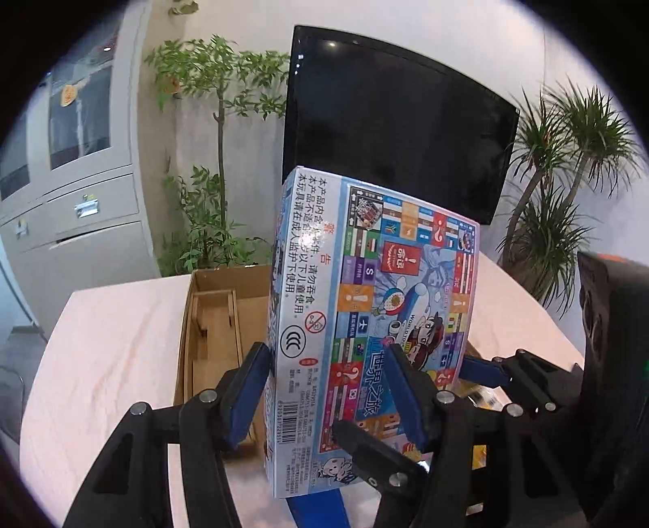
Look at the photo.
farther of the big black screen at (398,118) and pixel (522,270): pixel (522,270)
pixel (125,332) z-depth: 37.4 centimeters
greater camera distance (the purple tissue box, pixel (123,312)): purple tissue box not visible
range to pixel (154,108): 49.7 centimeters
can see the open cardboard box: yes
